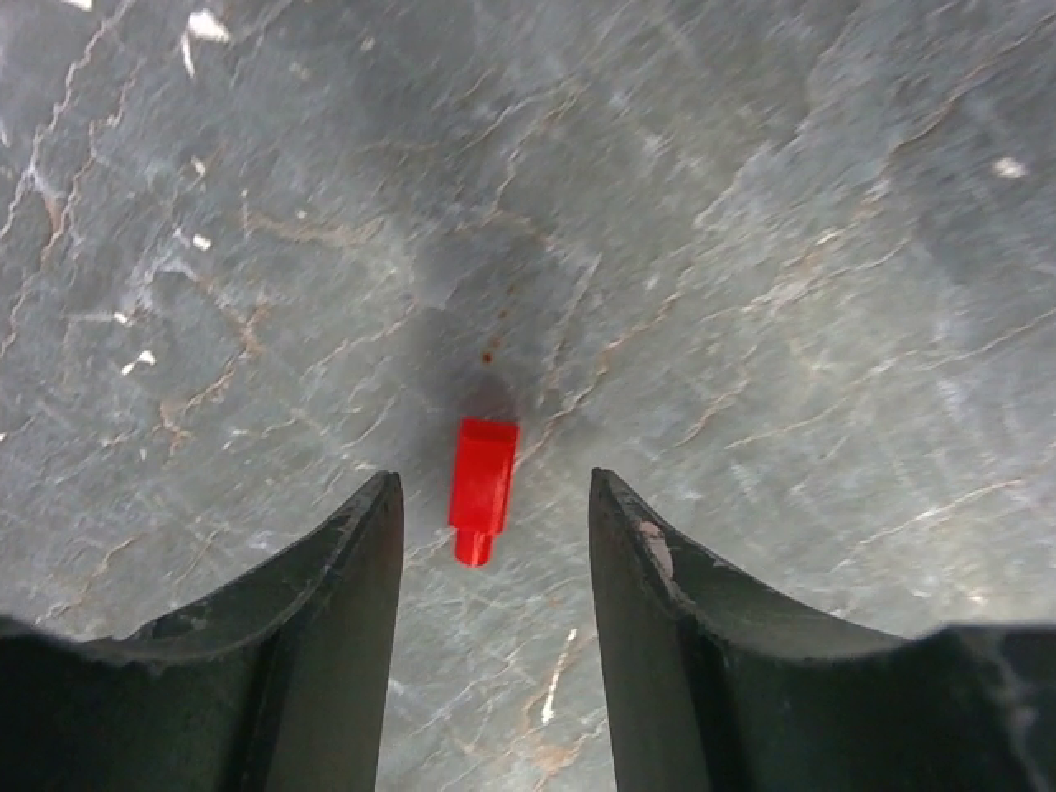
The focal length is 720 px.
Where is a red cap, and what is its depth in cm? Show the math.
Location: (485, 454)
Opposite edges: (470, 565), (490, 421)
Apparent size = √((490 - 470)² + (565 - 421)²) = 145 px
True size ≈ 3.4 cm
Distance from the camera = focal length · true size / apparent size = 720 · 3.4 / 145 = 16.9 cm
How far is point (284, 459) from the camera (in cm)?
17.1
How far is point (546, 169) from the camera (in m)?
0.14
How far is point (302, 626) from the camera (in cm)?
7.3
